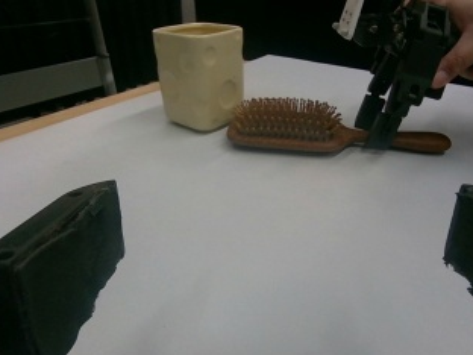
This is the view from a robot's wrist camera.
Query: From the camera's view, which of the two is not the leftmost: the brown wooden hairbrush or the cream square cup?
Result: The brown wooden hairbrush.
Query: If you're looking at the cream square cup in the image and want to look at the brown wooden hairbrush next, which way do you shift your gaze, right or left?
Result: Right.
